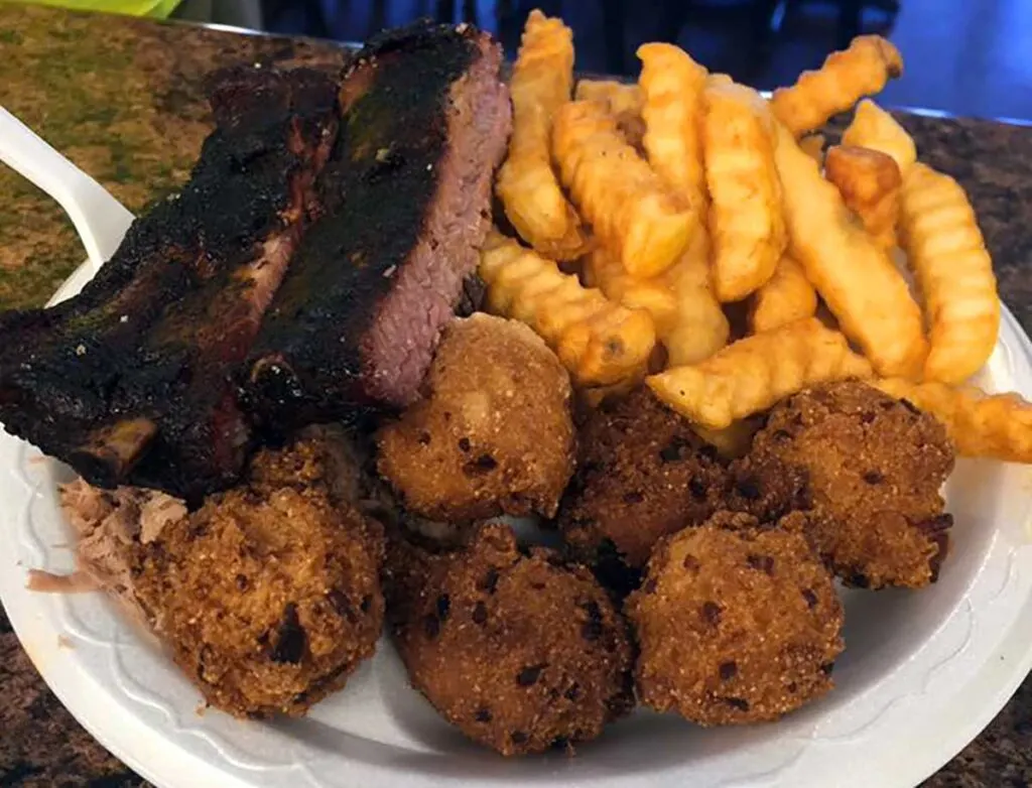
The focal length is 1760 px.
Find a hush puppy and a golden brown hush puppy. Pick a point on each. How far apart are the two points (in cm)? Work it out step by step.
Hush puppy: pixel (268, 587), depth ~ 35.0 cm
Golden brown hush puppy: pixel (511, 643), depth ~ 35.7 cm
Gap in the image plane ~ 5.0 cm
Depth gap = 35.7 - 35.0 = 0.7 cm
Total distance = sqrt(gap in the image plane**2 + depth gap**2) = sqrt(5.0**2 + 0.7**2) = 5.0 cm
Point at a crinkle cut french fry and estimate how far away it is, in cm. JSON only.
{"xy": [849, 266], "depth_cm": 40.5}
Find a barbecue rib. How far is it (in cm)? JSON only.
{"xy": [387, 230], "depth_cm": 39.0}
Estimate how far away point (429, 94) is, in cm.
41.9
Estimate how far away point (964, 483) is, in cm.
41.1
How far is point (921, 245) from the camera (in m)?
0.418
